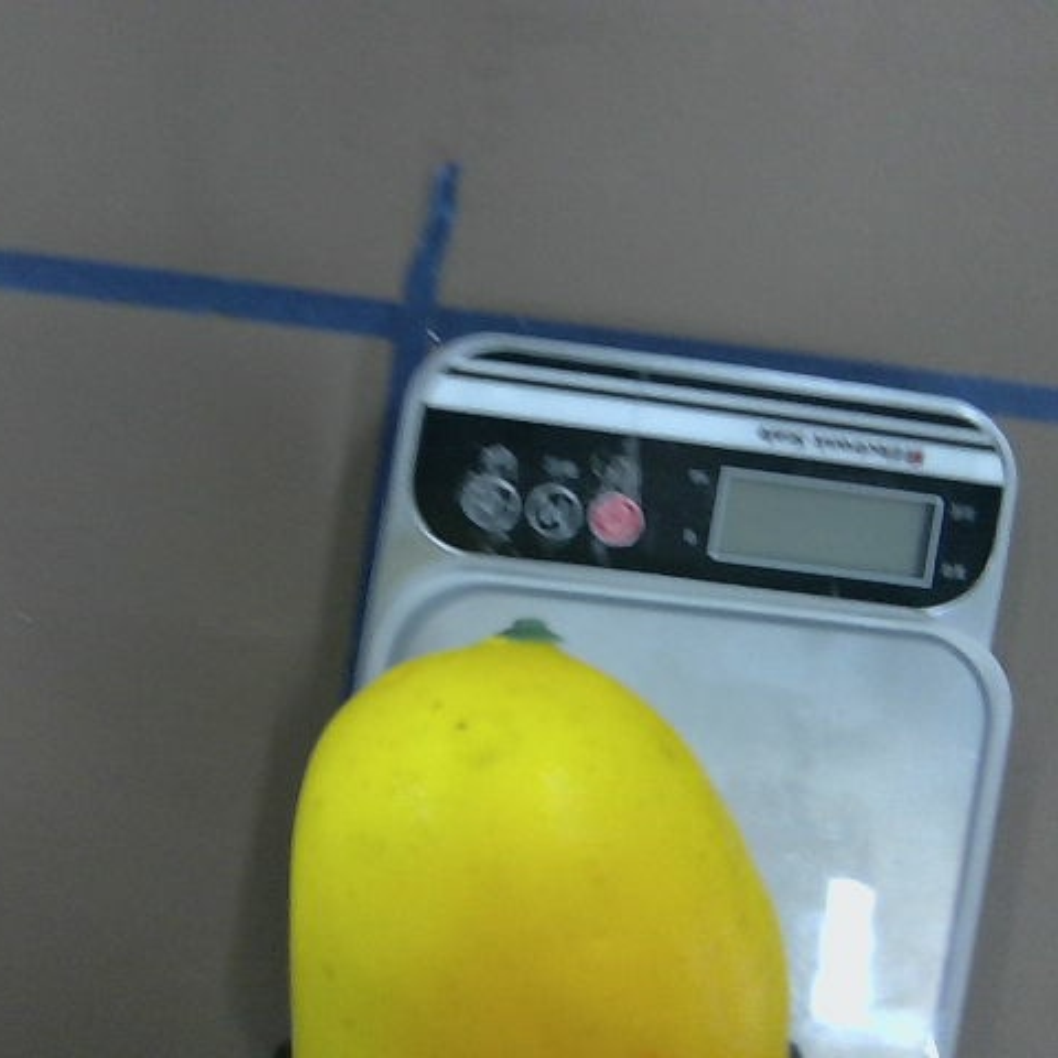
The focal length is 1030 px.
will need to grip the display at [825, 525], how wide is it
~2.2 cm

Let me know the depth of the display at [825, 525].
~23.6 cm

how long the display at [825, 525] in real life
~5.4 cm

